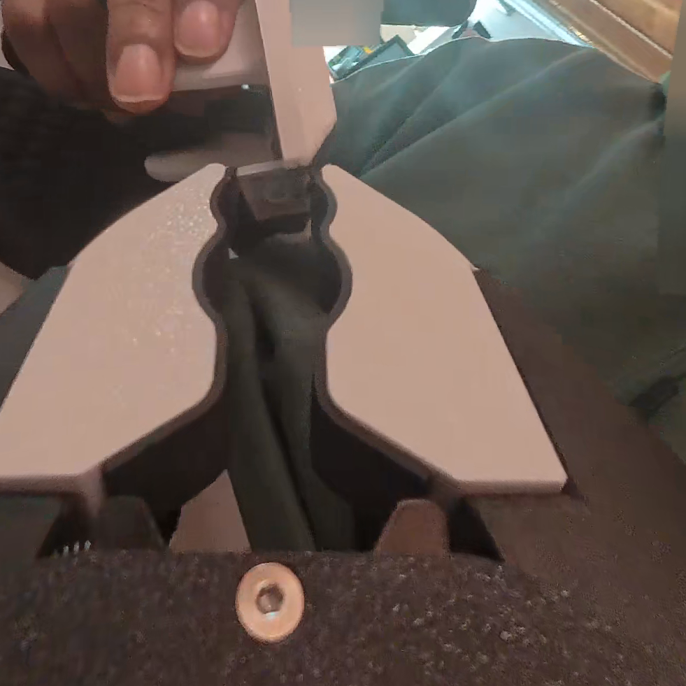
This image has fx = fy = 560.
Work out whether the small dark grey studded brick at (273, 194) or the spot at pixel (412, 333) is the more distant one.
small dark grey studded brick at (273, 194)
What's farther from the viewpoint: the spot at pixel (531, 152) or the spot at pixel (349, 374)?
spot at pixel (531, 152)
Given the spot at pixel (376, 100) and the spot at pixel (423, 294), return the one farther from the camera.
spot at pixel (376, 100)
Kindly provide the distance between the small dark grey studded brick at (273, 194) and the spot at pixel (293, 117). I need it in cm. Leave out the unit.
2.0
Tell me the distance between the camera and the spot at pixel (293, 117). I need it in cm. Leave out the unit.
12.3
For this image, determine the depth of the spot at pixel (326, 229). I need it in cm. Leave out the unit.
10.3
